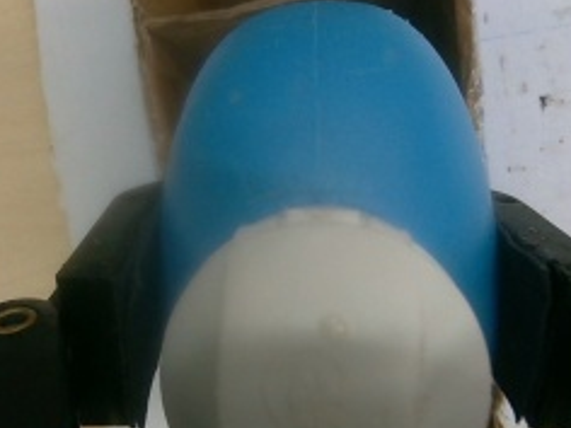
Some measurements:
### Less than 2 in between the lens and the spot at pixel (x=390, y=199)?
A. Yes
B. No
B

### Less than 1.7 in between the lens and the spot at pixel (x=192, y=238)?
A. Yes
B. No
B

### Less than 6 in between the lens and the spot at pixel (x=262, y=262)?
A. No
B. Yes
B

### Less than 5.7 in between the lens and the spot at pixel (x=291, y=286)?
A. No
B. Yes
B

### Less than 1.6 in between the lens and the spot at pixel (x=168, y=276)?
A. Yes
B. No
B

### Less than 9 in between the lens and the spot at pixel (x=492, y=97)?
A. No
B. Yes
A

